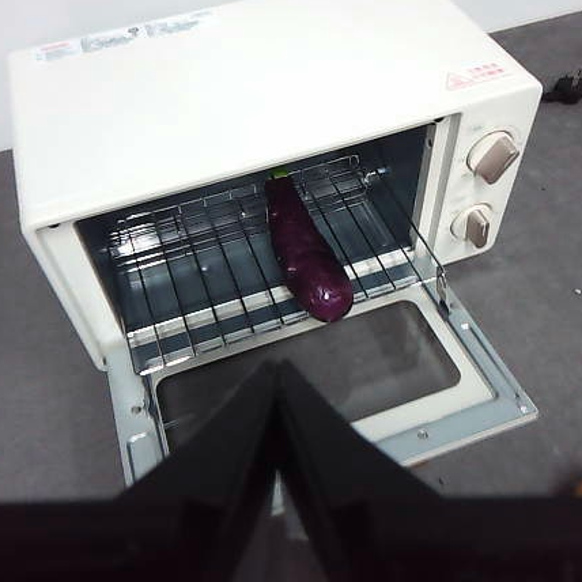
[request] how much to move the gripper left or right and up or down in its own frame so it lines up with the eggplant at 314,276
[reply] Right 2.7 cm and down 9.7 cm.
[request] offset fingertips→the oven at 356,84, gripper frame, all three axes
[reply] Right 5.6 cm, up 3.2 cm and forward 34.7 cm.
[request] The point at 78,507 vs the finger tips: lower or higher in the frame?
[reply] Lower.
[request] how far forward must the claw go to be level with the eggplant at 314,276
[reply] ~30.3 cm.
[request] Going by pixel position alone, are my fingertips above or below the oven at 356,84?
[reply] Below.
